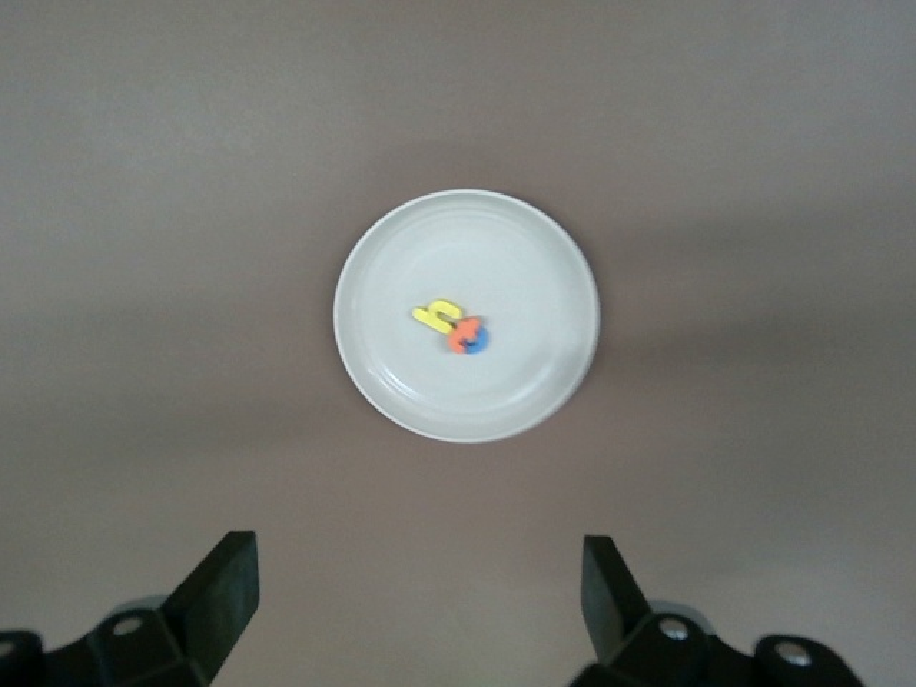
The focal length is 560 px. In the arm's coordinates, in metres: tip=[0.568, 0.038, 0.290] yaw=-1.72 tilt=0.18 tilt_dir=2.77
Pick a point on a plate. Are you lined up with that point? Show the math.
Plate: at (494, 272)
Where the gripper would land: (458, 318)
Gap right in the image: about 0.027 m
Gap up in the image: about 0.034 m
Image right, in the arm's axes = (cos(yaw), sin(yaw)) = (cos(-1.72), sin(-1.72)) = (-0.149, -0.989)
Image up, in the arm's axes = (-sin(yaw), cos(yaw)) = (0.989, -0.149)
Move = gap right * image right + gap up * image up = 0.027 * (-0.149, -0.989) + 0.034 * (0.989, -0.149) = (0.030, -0.032) m
Goal = tip + move = (0.568, 0.038) + (0.030, -0.032) = (0.598, 0.006) m
Distance to move = sqrt(0.030^2 + (-0.032)^2) = 0.044 m
Lined up (within 0.02 m)? 0.044 >= 0.02, so no
